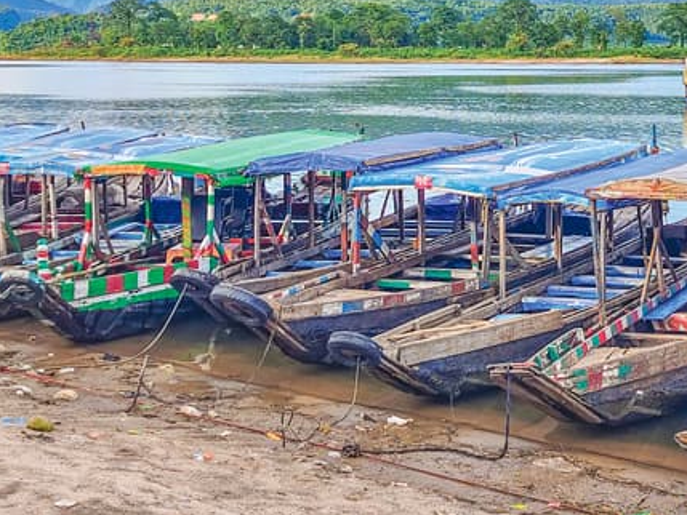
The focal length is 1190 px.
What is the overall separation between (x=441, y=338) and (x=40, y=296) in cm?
580

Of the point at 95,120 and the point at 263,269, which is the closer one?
the point at 263,269

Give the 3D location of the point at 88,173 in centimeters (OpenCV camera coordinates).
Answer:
(-346, -117, 1713)

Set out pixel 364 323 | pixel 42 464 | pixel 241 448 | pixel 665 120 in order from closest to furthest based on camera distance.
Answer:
1. pixel 42 464
2. pixel 241 448
3. pixel 364 323
4. pixel 665 120

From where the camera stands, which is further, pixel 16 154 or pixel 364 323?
pixel 16 154

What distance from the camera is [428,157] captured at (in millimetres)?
17285

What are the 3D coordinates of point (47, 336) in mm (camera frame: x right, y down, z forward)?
(-4039, 1090, 17299)

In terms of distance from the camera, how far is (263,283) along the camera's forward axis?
16075mm

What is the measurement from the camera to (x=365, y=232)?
17060mm

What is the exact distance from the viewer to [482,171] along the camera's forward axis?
15.0 m

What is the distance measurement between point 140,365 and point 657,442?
22.3 ft

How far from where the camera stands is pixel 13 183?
24794mm

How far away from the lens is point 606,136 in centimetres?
4640

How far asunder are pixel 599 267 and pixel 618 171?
2.30 metres

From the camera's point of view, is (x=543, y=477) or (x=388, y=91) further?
(x=388, y=91)

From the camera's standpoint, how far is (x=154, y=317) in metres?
17.2

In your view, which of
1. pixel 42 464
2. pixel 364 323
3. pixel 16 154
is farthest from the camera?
pixel 16 154

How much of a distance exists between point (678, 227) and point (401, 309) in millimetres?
5289

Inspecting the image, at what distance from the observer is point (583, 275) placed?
16.4 meters

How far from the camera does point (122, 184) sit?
78.2 ft

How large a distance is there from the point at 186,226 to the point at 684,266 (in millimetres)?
7019

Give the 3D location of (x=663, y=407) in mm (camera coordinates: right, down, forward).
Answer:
(3364, 1588, 12272)

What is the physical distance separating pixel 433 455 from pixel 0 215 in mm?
9112
